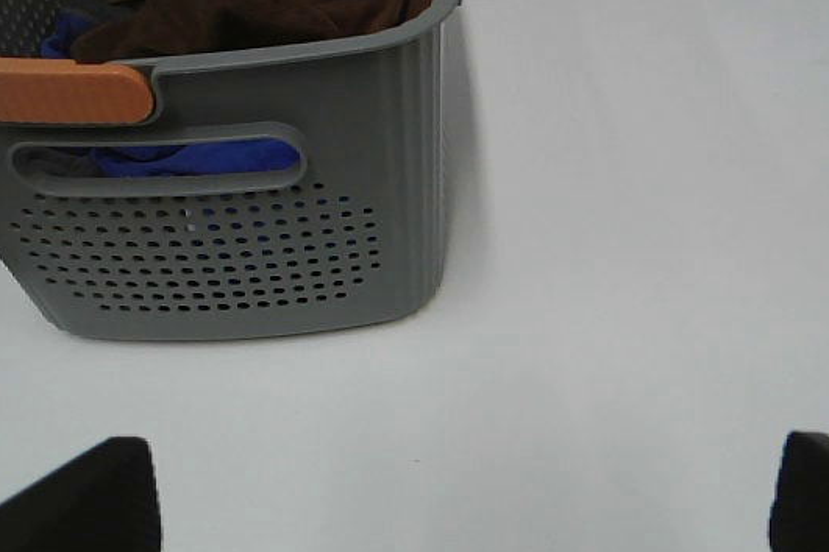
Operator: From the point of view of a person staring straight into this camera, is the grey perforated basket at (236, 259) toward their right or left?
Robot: Right
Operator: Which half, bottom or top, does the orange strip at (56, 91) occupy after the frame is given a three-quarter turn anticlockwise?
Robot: Top
